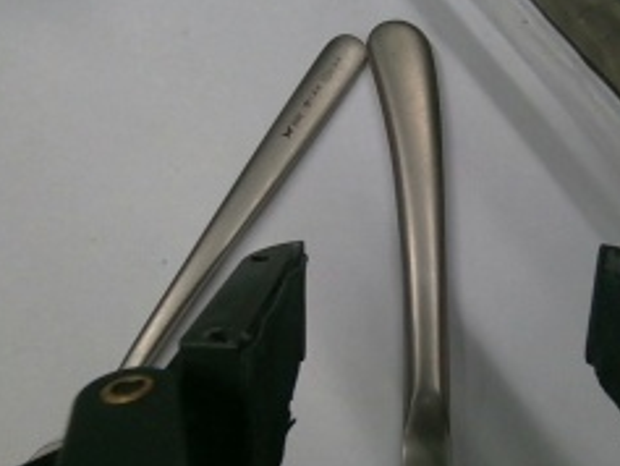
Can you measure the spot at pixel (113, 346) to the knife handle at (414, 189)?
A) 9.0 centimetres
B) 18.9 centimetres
A
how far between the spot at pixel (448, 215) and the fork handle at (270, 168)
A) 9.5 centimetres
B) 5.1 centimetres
B
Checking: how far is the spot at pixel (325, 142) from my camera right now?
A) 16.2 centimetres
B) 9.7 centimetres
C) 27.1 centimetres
A
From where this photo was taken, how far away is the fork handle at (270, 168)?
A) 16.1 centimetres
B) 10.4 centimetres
A
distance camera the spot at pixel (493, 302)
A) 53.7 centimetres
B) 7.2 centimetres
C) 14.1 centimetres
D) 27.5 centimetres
C
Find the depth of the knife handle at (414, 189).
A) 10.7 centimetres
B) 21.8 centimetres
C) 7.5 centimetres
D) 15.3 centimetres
D
